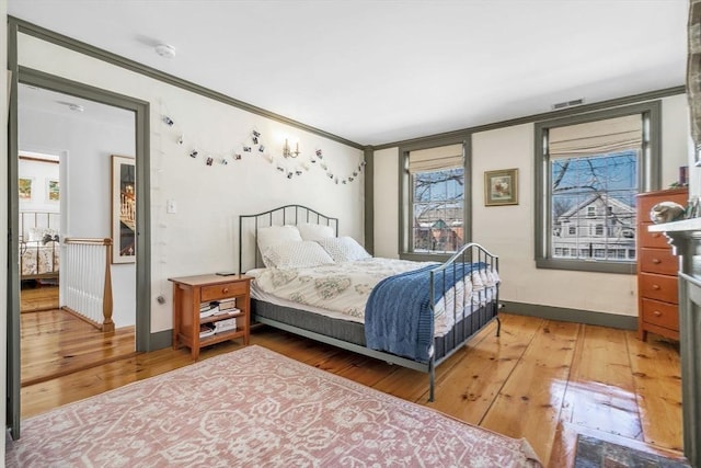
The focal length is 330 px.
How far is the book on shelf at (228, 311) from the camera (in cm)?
288.9
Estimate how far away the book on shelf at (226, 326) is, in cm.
290.3
